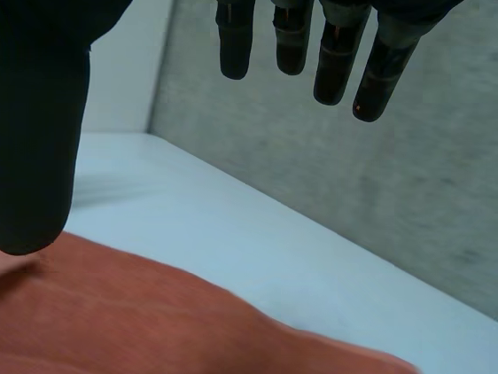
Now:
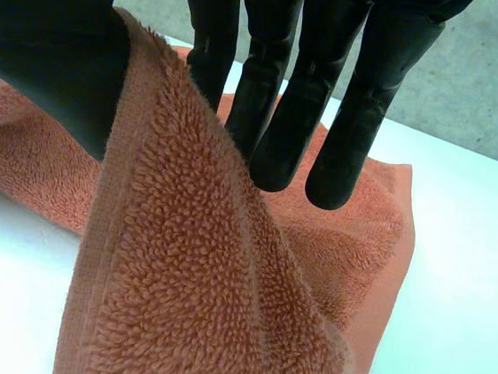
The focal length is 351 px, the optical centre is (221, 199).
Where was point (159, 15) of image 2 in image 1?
[249, 169]
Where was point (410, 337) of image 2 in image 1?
out of view
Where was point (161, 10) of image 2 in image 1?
[252, 165]
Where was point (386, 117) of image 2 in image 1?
[480, 310]
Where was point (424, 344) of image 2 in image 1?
out of view
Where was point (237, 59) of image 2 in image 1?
[320, 222]
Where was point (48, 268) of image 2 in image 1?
out of view
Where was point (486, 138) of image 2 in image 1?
out of view
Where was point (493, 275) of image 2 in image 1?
out of view
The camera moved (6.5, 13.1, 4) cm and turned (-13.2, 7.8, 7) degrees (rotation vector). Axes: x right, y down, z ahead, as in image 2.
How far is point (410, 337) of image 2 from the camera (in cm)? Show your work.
Match in image 1: out of view, so can't triangulate
Depth ≈ 25.3 cm
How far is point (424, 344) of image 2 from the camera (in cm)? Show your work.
Match in image 1: out of view, so can't triangulate
Depth ≈ 25.0 cm
